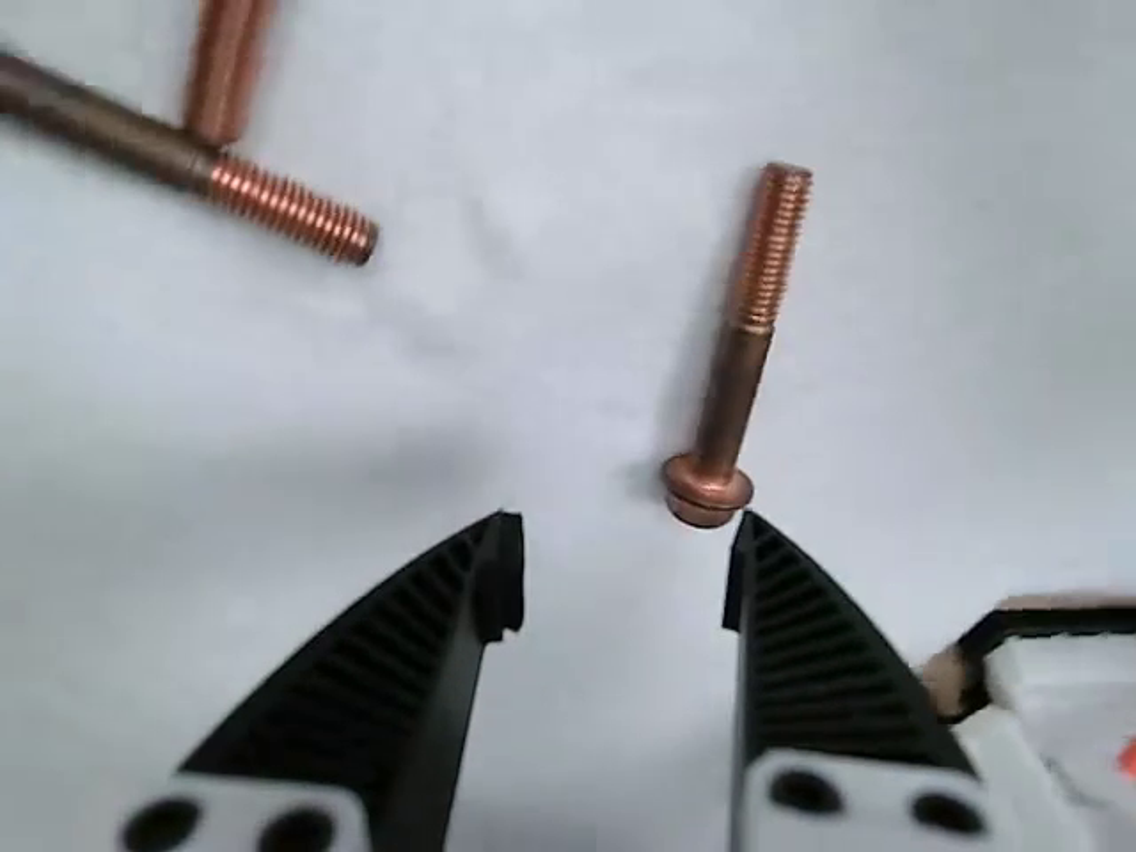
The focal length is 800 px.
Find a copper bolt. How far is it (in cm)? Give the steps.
Location: (739, 347)
Endpoints: (697, 527), (769, 163)
Size in the image = √((769 - 697)² + (527 - 163)²) = 371 px
Physical size ≈ 7.9 cm
Distance = focal length × physical size / size in the image = 800 × 7.9 / 371 = 17.0 cm
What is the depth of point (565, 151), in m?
0.144
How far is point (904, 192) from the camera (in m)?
0.159
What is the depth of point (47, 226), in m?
0.137
